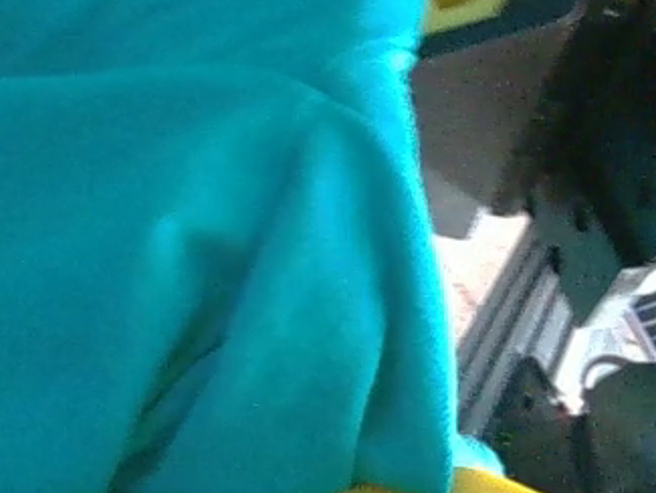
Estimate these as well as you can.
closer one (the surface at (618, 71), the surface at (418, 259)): the surface at (418, 259)
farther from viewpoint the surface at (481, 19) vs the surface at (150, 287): the surface at (481, 19)
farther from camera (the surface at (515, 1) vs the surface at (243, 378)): the surface at (515, 1)
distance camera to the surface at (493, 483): 84 mm
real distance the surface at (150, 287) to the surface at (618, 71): 90 mm
